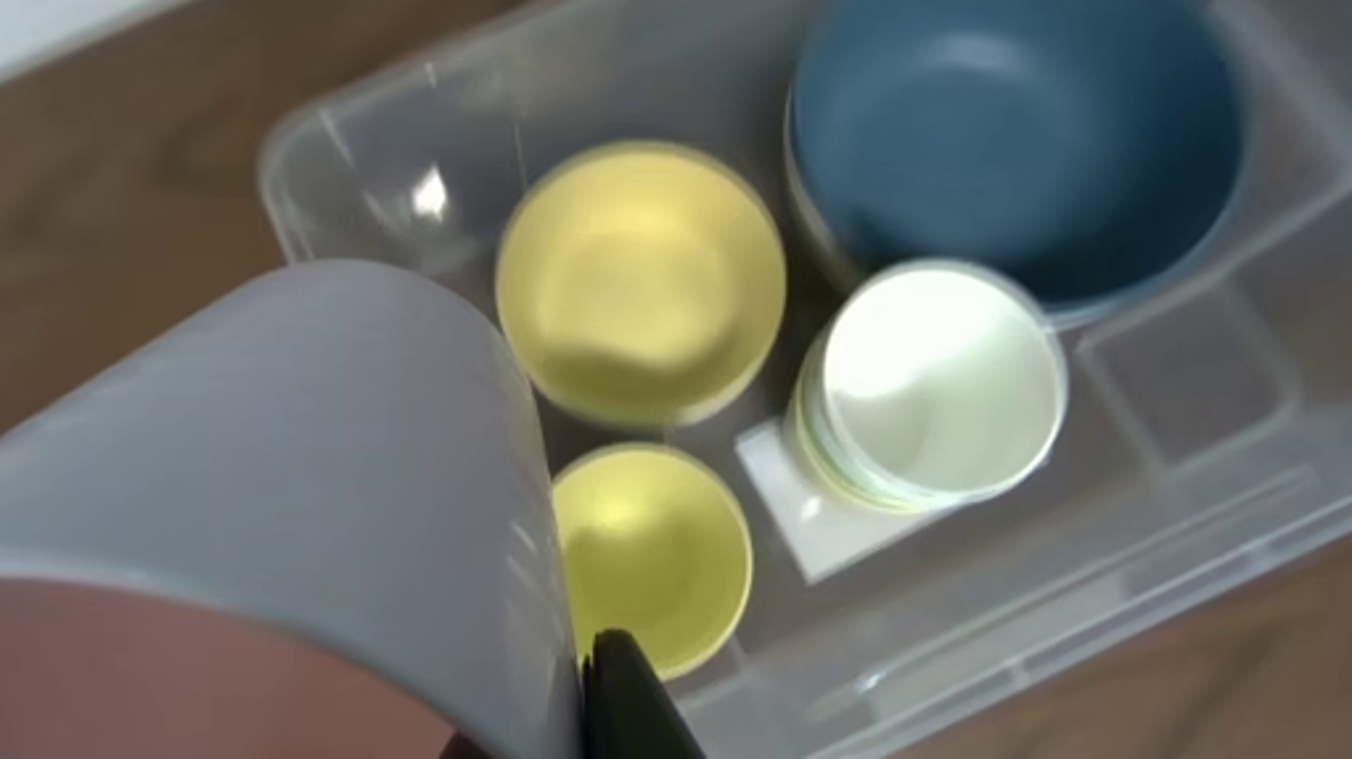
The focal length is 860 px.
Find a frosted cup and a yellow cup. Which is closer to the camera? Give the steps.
Frosted cup: at (927, 411), depth ≈ 34.7 cm
Yellow cup: at (657, 548), depth ≈ 29.8 cm
Comparison: 29.8 < 34.7
Closer: yellow cup
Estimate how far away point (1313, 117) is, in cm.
31.6
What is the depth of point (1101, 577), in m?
0.373
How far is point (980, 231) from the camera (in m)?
0.387
